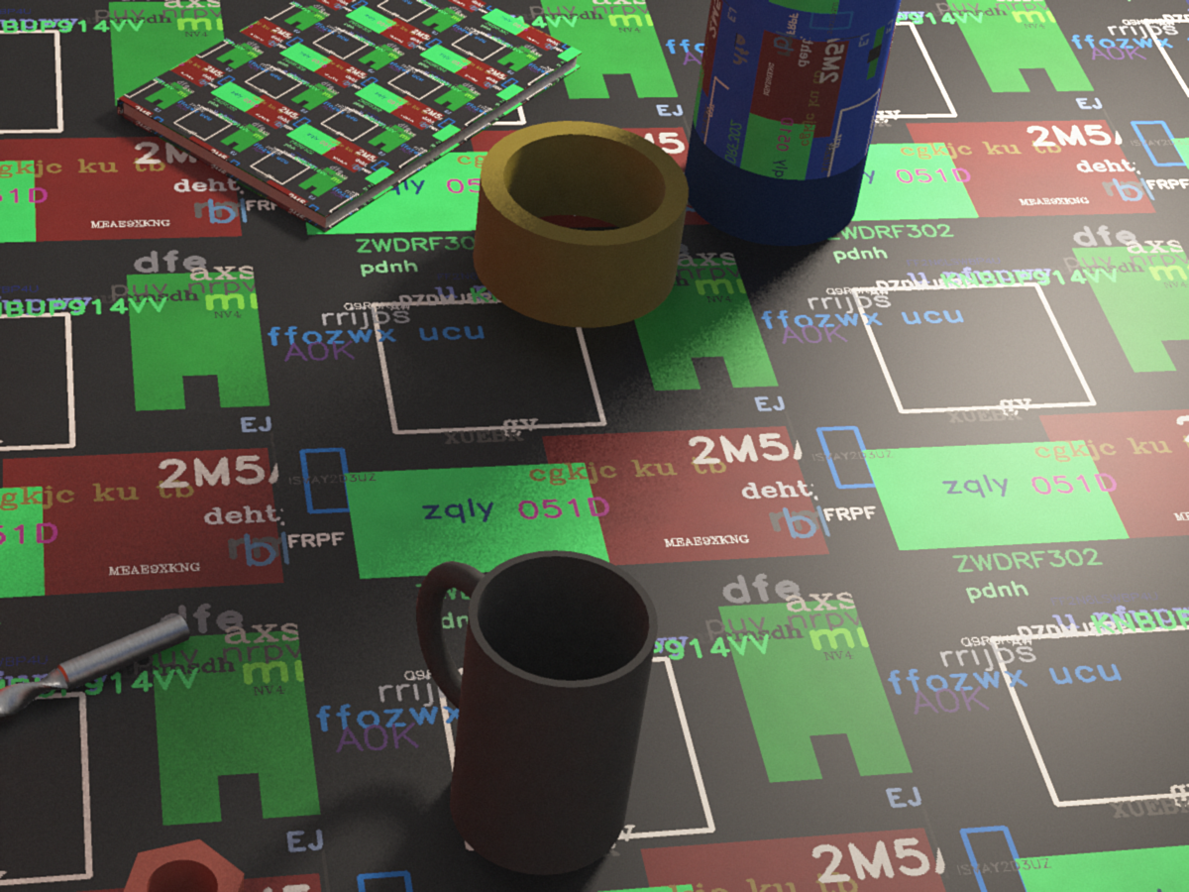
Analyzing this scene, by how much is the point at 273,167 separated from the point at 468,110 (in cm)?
11.1

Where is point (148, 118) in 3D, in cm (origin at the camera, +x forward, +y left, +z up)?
(125.2, 22.1, 16.2)

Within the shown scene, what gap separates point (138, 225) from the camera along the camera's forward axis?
1.197 meters

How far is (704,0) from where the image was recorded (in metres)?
1.398

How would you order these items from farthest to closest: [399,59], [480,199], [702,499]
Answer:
[399,59] > [480,199] > [702,499]

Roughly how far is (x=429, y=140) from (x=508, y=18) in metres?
0.123

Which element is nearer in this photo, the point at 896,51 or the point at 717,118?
the point at 717,118

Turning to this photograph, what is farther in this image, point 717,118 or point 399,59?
point 399,59

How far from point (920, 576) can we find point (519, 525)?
171 millimetres

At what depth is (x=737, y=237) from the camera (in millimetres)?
1239

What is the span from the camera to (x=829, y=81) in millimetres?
1175

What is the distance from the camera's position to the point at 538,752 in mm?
890

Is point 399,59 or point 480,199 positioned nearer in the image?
point 480,199

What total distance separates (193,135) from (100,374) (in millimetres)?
173

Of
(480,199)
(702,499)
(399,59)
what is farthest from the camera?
(399,59)

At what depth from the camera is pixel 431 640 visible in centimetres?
95.6

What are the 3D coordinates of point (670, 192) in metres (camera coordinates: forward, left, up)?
(1.179, -0.035, 0.118)

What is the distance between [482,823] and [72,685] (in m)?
0.172

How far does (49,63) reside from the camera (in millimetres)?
1289

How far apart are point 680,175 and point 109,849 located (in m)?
0.440

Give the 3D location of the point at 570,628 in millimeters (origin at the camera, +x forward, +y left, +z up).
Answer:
(938, 9, -68)

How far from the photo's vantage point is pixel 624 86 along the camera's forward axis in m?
1.327

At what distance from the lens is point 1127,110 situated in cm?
135.9
